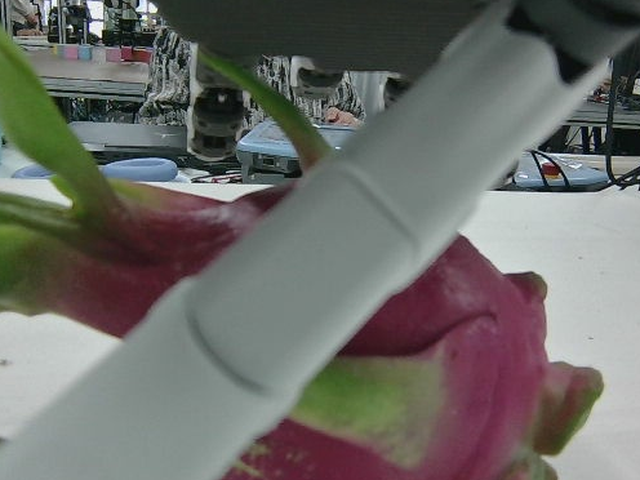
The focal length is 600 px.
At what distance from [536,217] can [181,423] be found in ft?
1.687

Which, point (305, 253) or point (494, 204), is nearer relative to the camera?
point (305, 253)

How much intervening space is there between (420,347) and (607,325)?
24.3 cm

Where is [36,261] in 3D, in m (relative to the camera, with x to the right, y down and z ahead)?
(-0.057, 0.004, 0.122)

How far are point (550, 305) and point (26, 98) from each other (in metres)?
0.315

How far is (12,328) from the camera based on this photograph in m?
0.293

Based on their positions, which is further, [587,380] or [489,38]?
[587,380]

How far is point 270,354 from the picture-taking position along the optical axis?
0.216ft

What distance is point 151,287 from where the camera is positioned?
12.5 cm

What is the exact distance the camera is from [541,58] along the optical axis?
0.231 ft

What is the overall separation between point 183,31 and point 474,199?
59mm

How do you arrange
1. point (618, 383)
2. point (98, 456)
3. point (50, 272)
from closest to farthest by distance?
1. point (98, 456)
2. point (50, 272)
3. point (618, 383)

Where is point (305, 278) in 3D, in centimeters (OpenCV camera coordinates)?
(-0.2, 0.4, 6.6)

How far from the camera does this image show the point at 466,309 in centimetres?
14.4

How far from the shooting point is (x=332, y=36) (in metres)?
0.099

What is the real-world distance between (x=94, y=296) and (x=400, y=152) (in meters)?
0.080

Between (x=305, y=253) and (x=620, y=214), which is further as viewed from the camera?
(x=620, y=214)

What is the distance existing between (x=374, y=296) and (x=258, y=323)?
0.046 ft

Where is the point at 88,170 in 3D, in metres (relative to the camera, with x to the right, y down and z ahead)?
(-0.049, -0.015, 0.128)

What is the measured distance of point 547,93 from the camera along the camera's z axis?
2.82 inches

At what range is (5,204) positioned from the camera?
12.7 cm

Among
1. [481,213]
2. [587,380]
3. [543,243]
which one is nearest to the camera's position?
[587,380]

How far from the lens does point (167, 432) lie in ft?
0.209
